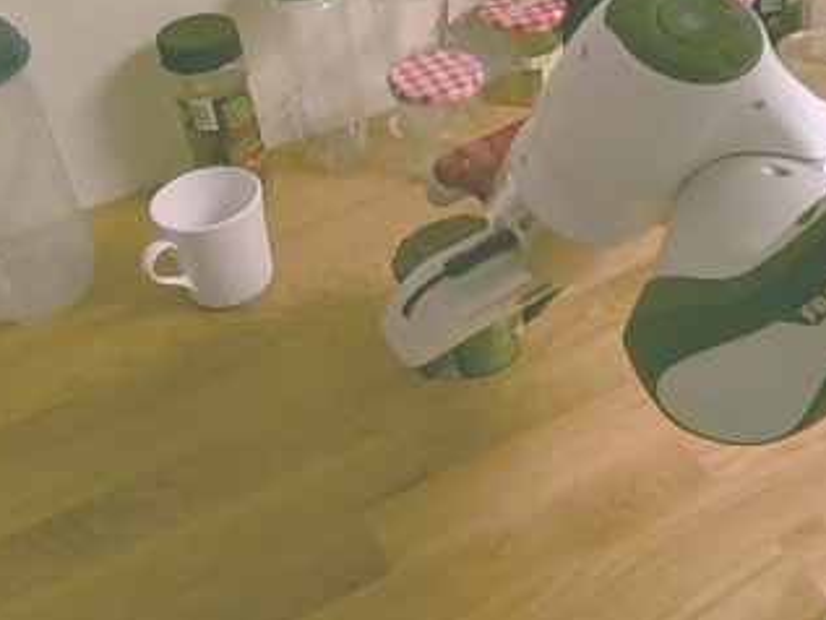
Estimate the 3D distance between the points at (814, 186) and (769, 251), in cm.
7.7
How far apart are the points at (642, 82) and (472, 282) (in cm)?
16.4
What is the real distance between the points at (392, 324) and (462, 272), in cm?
7.2
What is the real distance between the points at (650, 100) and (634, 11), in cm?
4.0
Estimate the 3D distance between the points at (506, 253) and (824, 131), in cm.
18.5
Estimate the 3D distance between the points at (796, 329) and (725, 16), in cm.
14.4
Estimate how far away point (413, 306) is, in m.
0.546
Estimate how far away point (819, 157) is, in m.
0.469
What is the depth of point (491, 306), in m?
0.589
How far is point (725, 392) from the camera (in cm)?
42.7
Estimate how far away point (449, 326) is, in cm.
55.9
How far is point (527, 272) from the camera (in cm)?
57.3
